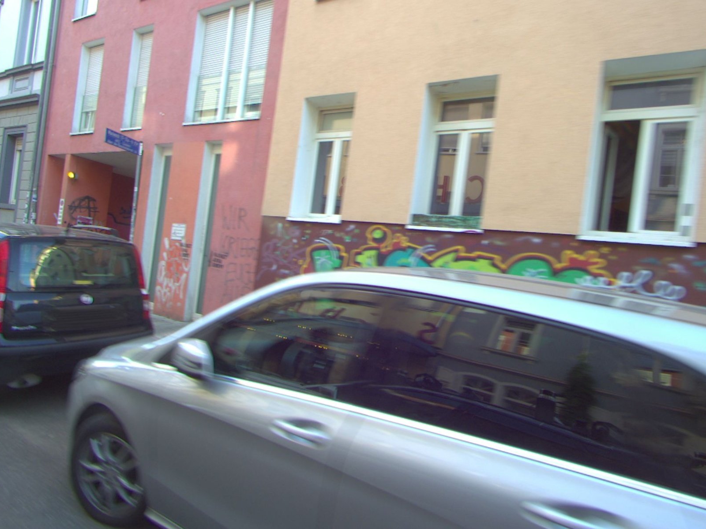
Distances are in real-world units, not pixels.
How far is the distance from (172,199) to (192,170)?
72cm

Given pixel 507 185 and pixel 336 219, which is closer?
pixel 507 185

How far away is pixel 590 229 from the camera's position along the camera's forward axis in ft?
15.7

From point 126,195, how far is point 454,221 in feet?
36.5

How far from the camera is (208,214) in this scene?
325 inches

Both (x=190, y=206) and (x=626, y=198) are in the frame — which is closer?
(x=626, y=198)

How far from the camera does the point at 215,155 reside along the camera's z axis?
829cm

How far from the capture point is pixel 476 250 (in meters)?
5.11

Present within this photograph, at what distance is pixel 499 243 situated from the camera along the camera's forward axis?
16.4 ft

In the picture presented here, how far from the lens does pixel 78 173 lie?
36.0 ft

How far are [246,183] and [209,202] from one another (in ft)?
3.82

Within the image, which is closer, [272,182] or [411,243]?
[411,243]

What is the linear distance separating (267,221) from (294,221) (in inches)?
21.3

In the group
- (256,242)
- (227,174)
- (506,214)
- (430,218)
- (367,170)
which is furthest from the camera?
(227,174)

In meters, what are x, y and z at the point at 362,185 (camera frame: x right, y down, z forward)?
(0.14, -1.05, 6.05)

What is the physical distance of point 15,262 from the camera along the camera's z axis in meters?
3.68

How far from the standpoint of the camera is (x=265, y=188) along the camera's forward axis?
7.11 metres

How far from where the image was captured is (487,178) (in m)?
5.05

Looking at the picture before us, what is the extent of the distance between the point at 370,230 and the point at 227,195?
10.2 feet

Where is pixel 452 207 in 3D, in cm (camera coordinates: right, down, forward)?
(130, -71, 566)

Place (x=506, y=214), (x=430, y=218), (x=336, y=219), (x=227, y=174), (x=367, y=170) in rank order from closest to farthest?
(x=506, y=214) < (x=430, y=218) < (x=367, y=170) < (x=336, y=219) < (x=227, y=174)

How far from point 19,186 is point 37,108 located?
2.03m

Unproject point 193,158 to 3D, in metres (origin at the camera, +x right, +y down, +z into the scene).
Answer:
(-2.95, -1.89, 8.28)
